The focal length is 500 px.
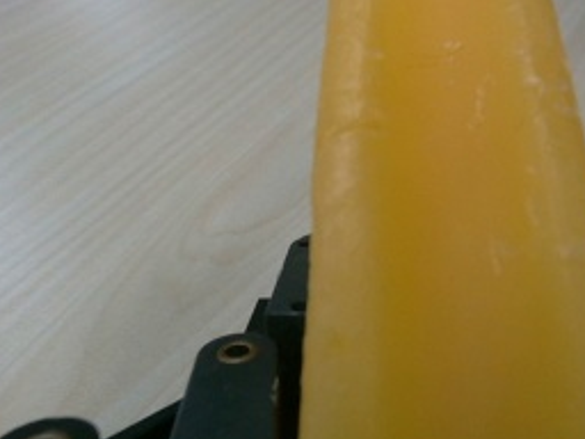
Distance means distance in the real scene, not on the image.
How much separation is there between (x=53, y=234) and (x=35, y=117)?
0.083 metres

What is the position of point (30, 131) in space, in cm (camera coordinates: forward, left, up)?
(26.3, 12.6, 4.3)

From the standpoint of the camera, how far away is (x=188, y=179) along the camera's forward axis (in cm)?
23.3

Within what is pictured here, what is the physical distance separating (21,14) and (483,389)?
1.217ft

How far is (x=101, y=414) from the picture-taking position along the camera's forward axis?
168 millimetres

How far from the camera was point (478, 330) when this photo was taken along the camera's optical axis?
0.193 ft

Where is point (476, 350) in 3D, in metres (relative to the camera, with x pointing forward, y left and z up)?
(0.058, -0.023, -0.016)

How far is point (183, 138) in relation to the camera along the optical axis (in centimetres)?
25.1

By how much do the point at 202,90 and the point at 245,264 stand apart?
0.117 meters

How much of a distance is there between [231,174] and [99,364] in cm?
9.7

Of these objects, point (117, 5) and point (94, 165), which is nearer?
point (94, 165)

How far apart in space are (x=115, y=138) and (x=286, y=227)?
0.101 metres

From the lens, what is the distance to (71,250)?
0.212 m

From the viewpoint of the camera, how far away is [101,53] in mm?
303

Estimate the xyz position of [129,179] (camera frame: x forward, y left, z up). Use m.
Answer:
(0.235, 0.072, 0.018)

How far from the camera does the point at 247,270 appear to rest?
0.654 feet

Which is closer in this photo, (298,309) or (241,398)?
(241,398)

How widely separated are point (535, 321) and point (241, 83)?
0.796ft

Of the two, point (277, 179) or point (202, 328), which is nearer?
point (202, 328)

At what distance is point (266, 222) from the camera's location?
0.214m

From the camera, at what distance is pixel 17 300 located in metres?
0.199

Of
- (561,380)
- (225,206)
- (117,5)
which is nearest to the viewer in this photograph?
(561,380)

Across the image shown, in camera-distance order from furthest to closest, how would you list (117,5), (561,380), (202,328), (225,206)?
1. (117,5)
2. (225,206)
3. (202,328)
4. (561,380)
